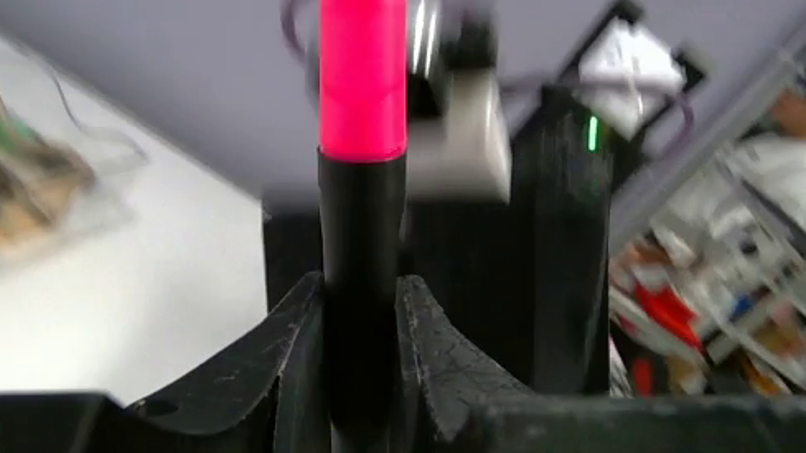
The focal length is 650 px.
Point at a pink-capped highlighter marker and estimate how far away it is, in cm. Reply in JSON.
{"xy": [360, 0], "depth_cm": 10.8}
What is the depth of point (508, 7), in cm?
76.6
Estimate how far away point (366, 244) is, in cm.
12.3
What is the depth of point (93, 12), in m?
0.79
